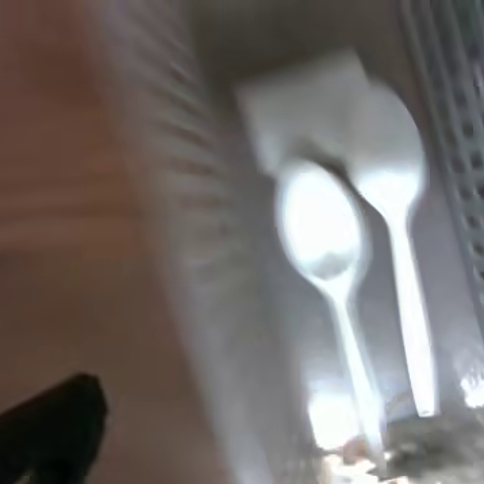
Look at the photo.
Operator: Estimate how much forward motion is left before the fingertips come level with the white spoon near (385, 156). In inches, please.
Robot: Only counting the approach direction, the white spoon near (385, 156) is forward of the fingertip plane by 5.7 in.
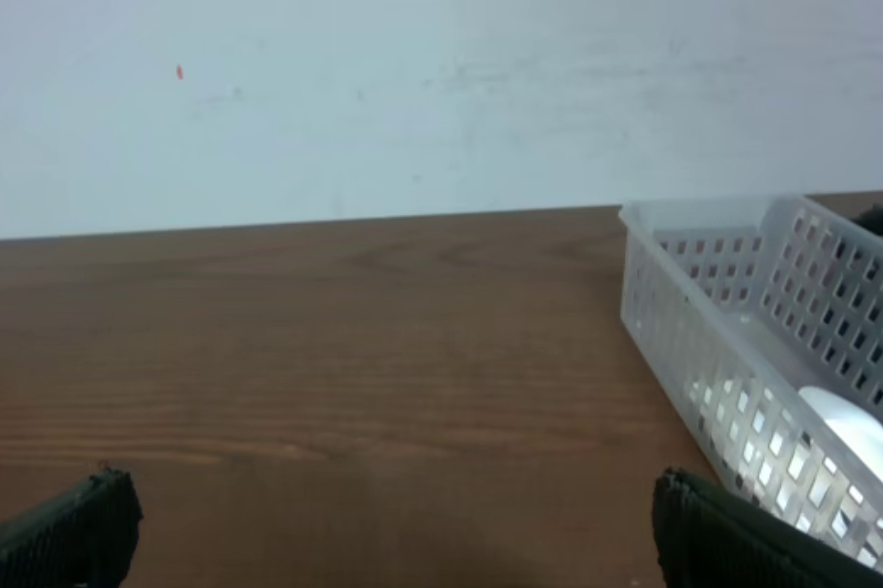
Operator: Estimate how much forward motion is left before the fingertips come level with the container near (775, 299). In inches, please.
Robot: Only counting the approach direction, the container near (775, 299) is forward of the fingertip plane by 11.3 in.
